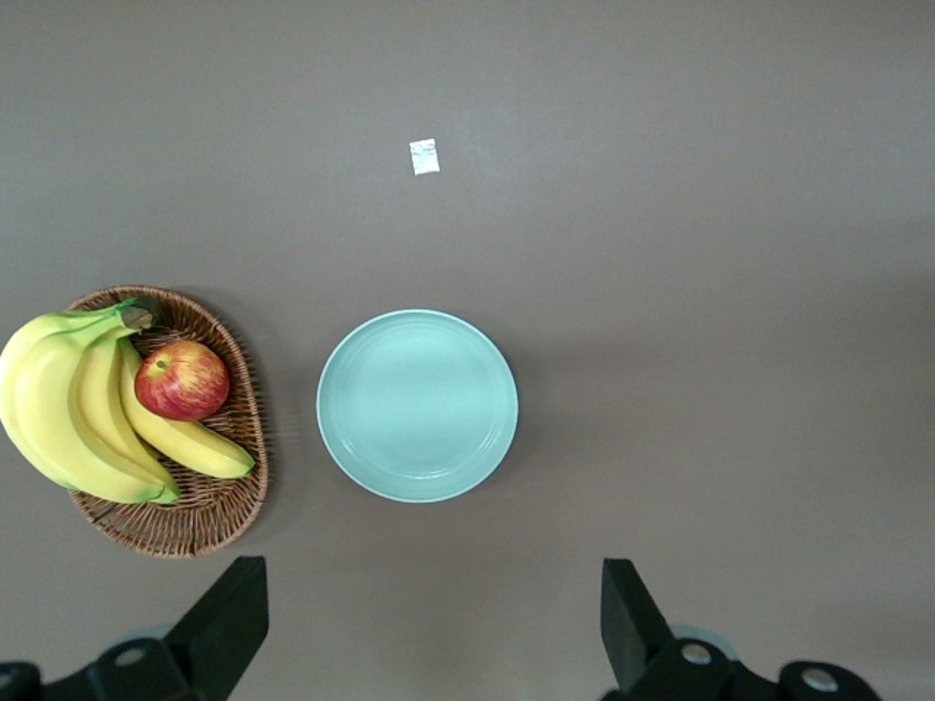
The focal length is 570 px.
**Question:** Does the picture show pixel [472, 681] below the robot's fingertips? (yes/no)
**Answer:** yes

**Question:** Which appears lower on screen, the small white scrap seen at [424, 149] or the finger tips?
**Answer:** the finger tips

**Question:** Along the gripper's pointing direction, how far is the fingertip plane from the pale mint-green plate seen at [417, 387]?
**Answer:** about 41.2 centimetres

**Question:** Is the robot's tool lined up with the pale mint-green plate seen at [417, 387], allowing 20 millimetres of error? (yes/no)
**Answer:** no

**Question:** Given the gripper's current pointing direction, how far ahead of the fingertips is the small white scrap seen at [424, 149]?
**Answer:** about 38.7 centimetres

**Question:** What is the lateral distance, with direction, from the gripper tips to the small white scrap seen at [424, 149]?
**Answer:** left by 3.5 centimetres

